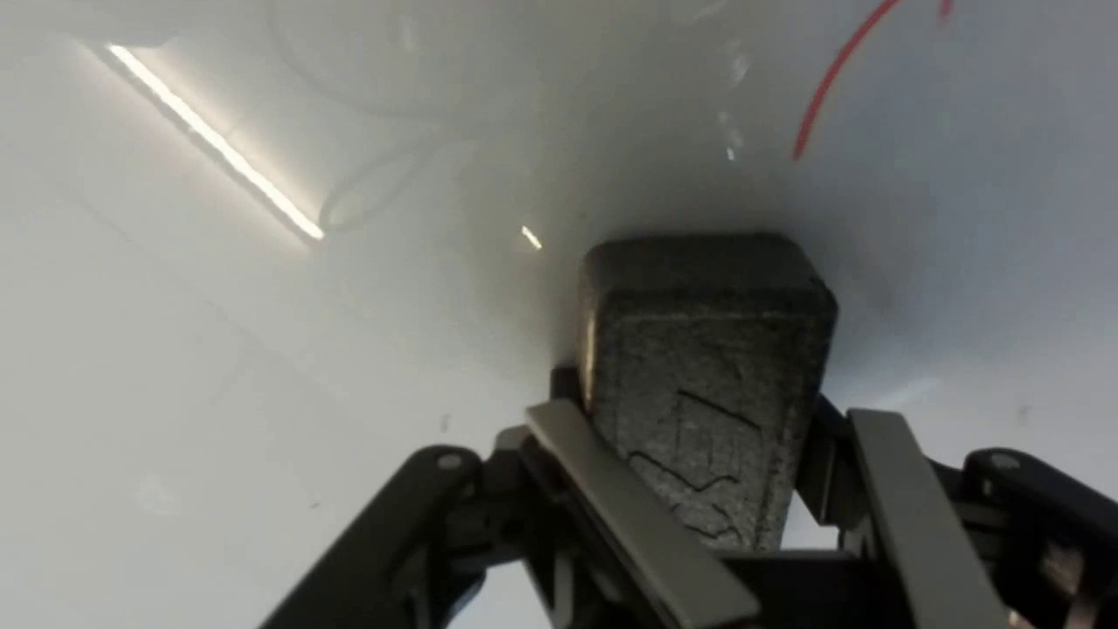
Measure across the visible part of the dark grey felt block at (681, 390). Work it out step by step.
Physical size ≈ 4.8 cm
Edge pixels: (583, 389), (817, 392)
Apparent size = √((817 - 583)² + (392 - 389)²) = 234 px
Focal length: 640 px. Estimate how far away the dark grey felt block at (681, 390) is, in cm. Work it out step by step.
Depth = focal length × physical size / apparent size = 640 × 4.8 / 234 = 13.1 cm
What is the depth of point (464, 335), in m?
0.163
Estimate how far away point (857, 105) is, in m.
0.136
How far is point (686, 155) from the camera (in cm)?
14.1
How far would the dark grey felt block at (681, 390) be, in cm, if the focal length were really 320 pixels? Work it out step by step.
Depth = focal length × physical size / apparent size = 320 × 4.8 / 234 = 6.6 cm
